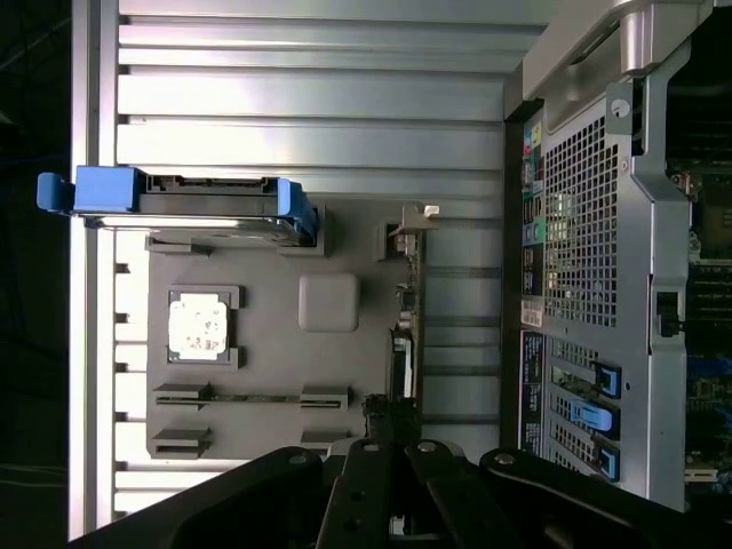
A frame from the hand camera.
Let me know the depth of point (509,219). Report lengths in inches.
Depth: 13.6 in.

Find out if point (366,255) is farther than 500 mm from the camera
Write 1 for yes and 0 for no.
0

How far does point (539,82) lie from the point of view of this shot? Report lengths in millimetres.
Roughly 284 mm from the viewpoint.

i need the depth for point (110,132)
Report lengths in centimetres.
Looks like 36.0 cm.

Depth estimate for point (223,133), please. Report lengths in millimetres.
Estimated at 362 mm.

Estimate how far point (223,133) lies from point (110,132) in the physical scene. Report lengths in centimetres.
approx 9.2 cm

